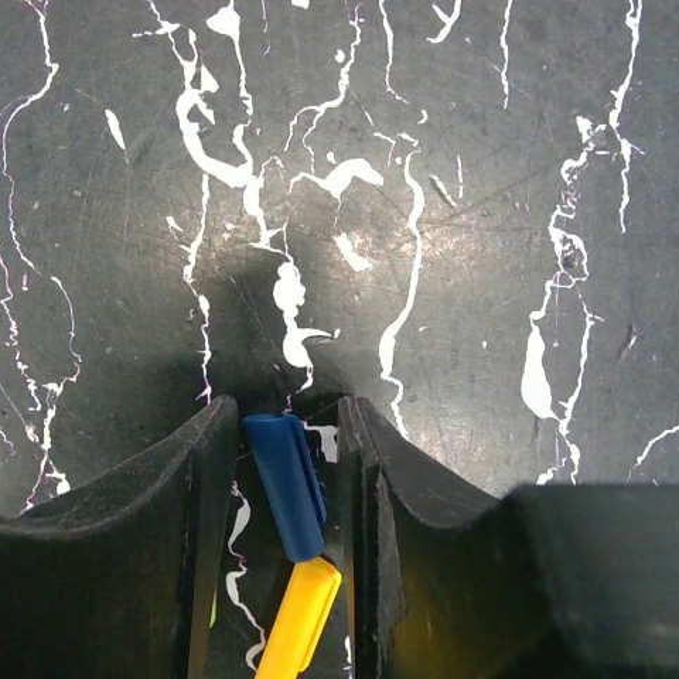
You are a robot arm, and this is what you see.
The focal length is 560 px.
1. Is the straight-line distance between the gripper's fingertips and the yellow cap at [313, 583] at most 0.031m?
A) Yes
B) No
B
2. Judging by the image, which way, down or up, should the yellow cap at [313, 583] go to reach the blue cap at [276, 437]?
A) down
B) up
B
